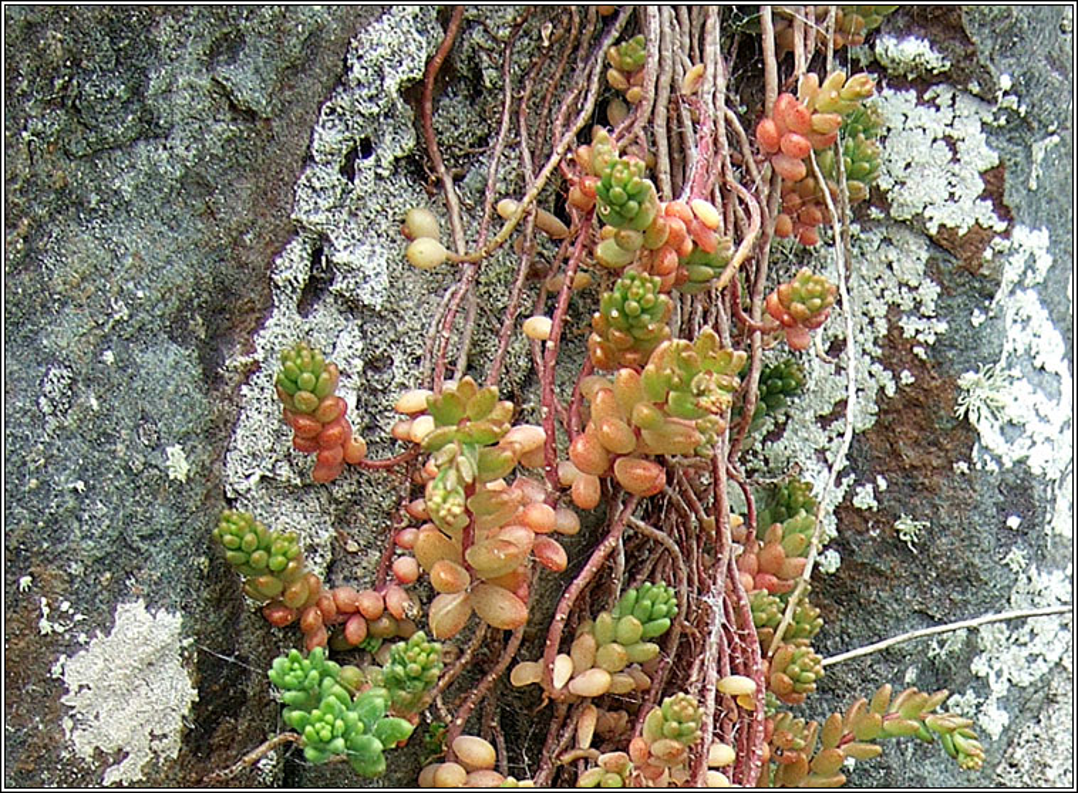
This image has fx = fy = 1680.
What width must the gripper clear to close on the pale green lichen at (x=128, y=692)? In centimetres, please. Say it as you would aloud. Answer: Two centimetres.
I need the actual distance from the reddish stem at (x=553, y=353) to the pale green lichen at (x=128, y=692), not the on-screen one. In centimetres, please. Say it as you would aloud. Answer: Eight centimetres.
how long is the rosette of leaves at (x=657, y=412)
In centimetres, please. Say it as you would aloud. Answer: Three centimetres.
